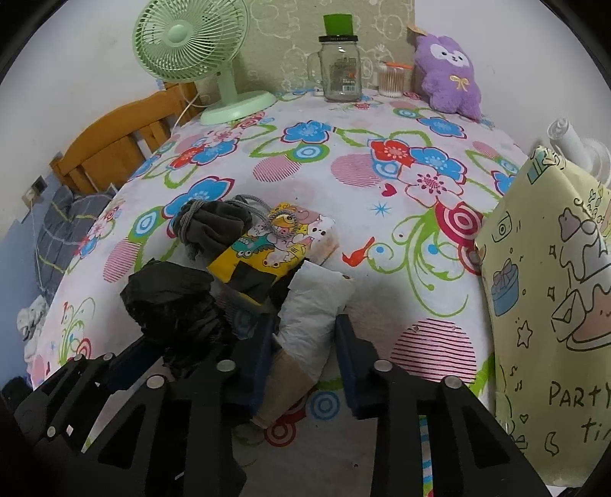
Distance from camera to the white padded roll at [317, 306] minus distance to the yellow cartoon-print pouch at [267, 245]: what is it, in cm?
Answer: -2.7
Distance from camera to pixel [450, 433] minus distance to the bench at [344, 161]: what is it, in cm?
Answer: -18.6
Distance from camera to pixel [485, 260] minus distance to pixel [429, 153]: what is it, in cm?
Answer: -10.9
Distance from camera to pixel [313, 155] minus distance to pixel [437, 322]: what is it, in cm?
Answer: 12.2
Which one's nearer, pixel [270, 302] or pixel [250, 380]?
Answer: pixel [250, 380]
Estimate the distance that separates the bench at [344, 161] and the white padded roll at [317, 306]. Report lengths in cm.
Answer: 17.6
